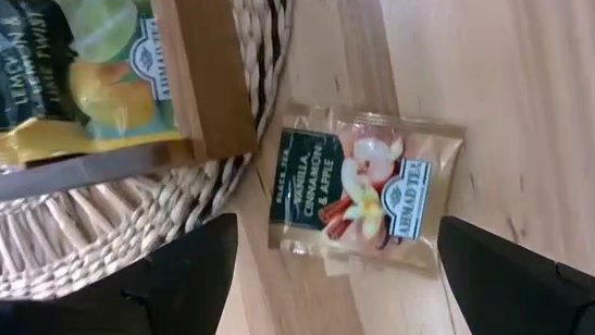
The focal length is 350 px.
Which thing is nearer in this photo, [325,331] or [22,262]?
[325,331]

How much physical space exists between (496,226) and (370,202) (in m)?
0.053

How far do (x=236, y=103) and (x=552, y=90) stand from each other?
125 mm

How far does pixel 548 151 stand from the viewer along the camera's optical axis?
13.5 centimetres

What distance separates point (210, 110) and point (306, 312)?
4.11 inches

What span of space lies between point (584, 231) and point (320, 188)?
0.354 feet

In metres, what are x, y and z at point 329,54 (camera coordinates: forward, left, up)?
(0.154, -0.014, 0.049)

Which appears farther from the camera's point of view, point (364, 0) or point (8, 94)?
point (364, 0)

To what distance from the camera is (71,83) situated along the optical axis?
0.413ft

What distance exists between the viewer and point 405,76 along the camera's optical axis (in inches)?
5.77

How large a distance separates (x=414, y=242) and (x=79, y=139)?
0.135 meters

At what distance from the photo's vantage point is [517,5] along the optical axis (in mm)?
134

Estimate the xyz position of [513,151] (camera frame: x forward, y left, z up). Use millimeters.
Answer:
(138, -88, 6)

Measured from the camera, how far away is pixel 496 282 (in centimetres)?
7.7

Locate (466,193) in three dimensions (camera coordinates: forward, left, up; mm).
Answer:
(144, -71, -11)

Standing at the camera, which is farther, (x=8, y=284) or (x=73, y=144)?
(x=8, y=284)

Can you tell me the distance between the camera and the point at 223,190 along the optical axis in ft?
0.543

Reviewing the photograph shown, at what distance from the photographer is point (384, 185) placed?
150 mm

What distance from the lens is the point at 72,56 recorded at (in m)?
0.127

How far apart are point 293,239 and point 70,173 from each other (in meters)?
0.092

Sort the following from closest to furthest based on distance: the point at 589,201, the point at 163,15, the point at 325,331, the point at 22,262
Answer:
the point at 163,15
the point at 589,201
the point at 325,331
the point at 22,262

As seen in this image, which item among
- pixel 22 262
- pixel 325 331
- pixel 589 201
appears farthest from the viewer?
pixel 22 262

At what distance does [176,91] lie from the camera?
0.113 m
